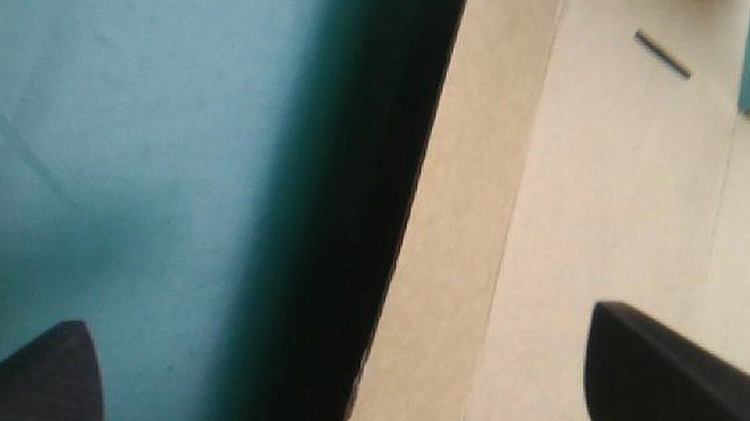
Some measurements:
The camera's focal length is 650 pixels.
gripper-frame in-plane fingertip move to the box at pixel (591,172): Right 12.2 centimeters / down 3.2 centimeters.
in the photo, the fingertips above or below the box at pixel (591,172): Below.
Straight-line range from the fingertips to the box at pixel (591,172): 22.9 centimeters.
